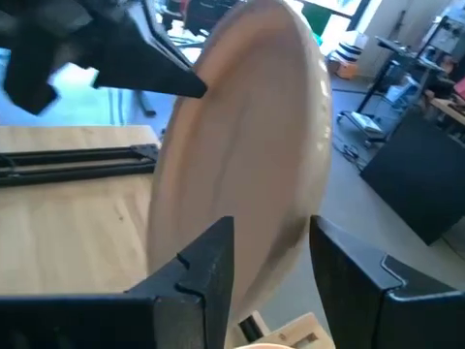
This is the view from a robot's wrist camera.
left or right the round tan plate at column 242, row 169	left
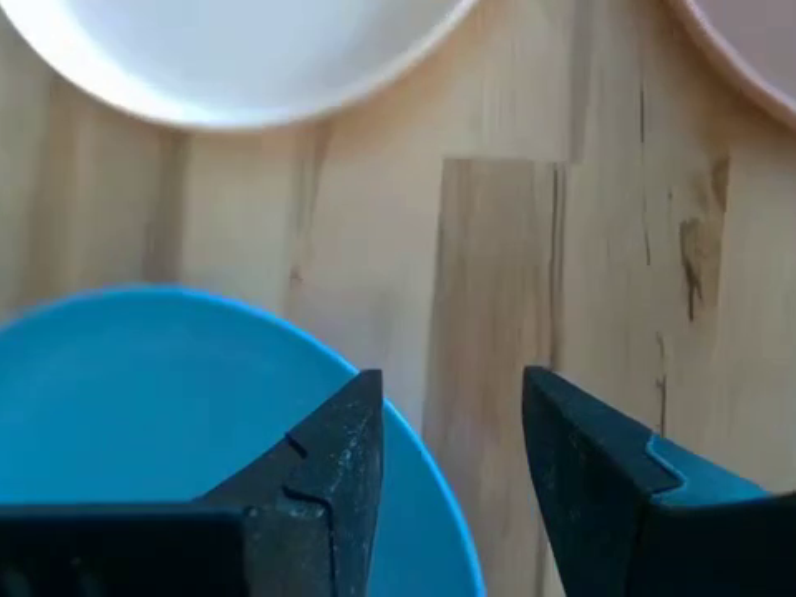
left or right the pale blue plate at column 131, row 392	left
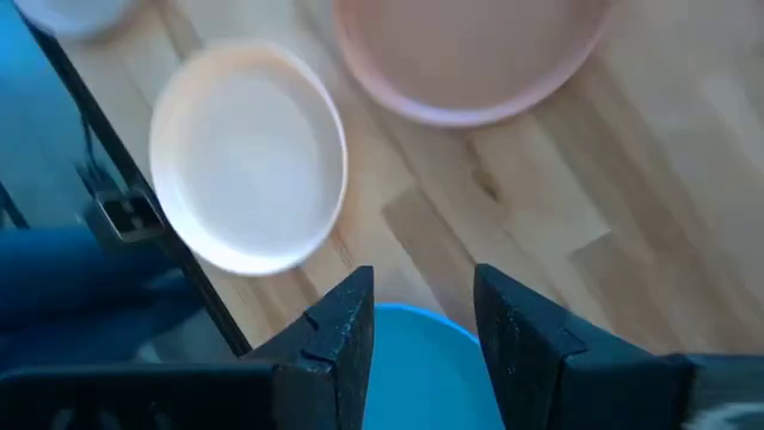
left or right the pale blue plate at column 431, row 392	right
